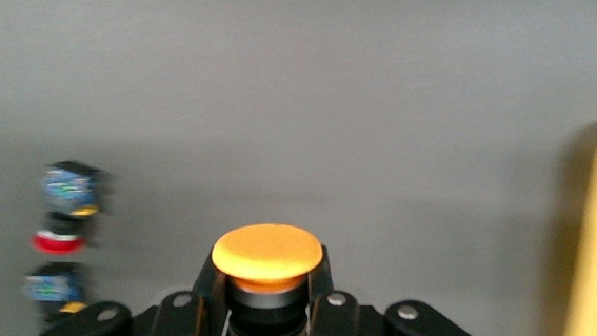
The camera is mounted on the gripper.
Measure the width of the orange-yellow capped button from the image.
3.8 cm
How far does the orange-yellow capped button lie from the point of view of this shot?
14.1 cm
